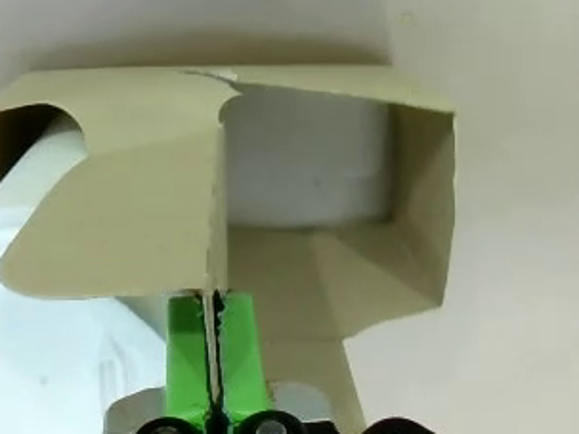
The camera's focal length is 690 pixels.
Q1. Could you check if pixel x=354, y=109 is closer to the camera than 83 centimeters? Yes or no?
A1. Yes

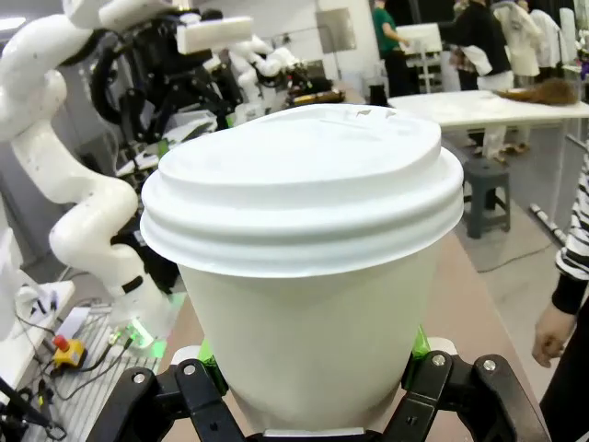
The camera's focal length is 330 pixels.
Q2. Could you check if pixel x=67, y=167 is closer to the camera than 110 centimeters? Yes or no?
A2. Yes

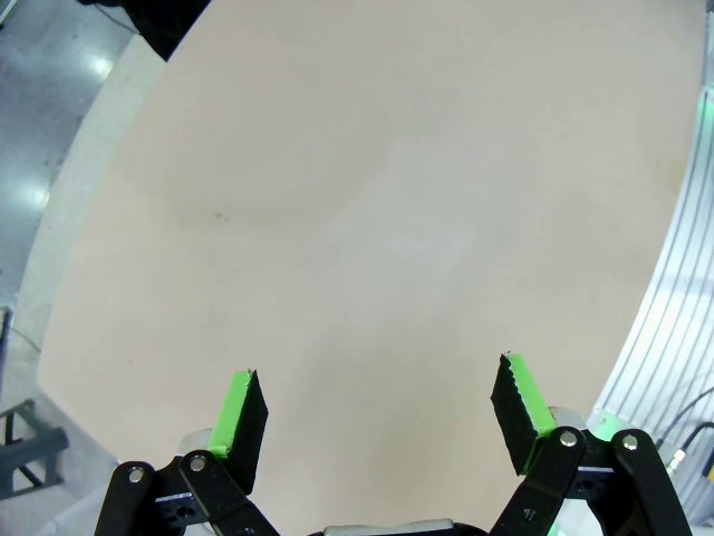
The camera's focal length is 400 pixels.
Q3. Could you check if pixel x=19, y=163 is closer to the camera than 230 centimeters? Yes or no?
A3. Yes

